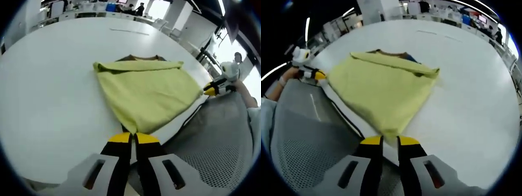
Query: What is the distance between the camera and the shirt at (148, 94)?
1. 3.7 inches
2. 7.5 inches
Result: 2.
Query: What distance is the spot at (139, 39) from the camera at?
1. 9.5 inches
2. 5.7 inches
3. 16.1 inches
4. 3.4 inches
Result: 3.
Query: Estimate the camera's range to the spot at (106, 120).
1. 10.9 inches
2. 5.7 inches
3. 3.0 inches
Result: 2.
Query: Identify the one closer to the camera: the spot at (110, 49) or the spot at (187, 28).
1. the spot at (187, 28)
2. the spot at (110, 49)
Result: 2.
